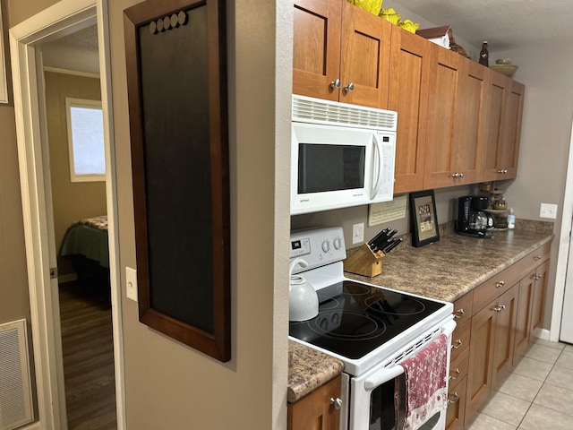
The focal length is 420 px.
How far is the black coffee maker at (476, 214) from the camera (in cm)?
330.3
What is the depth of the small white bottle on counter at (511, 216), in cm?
359.2
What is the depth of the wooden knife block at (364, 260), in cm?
219.7
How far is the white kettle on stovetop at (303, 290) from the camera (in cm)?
159.2
